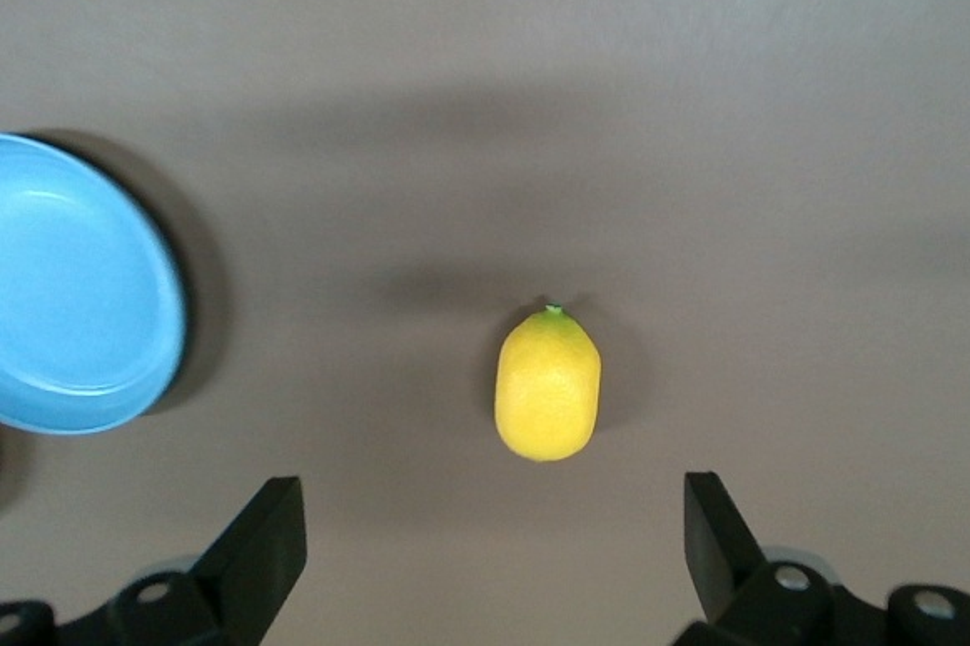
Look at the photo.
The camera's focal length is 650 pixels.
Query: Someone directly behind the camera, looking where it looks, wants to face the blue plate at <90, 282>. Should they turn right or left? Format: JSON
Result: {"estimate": "left"}
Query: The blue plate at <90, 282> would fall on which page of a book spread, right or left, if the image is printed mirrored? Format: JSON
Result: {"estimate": "right"}
